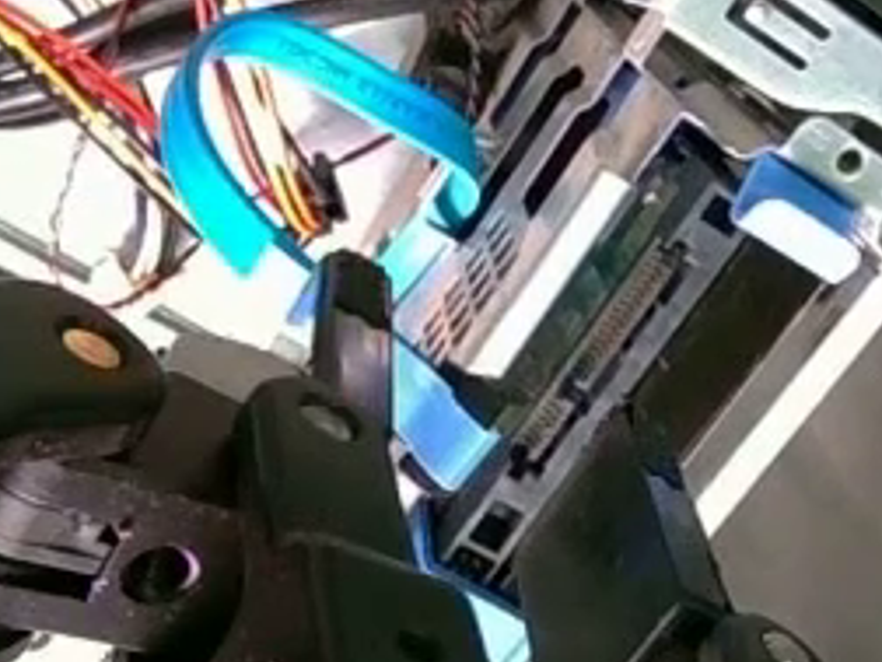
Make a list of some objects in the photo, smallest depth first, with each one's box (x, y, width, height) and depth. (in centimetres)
blue flat cable: [392, 343, 108, 151]; 15.0 cm
blue flat cable: [161, 11, 322, 262]; 16.1 cm
black cable connector: [301, 154, 49, 77]; 29.9 cm

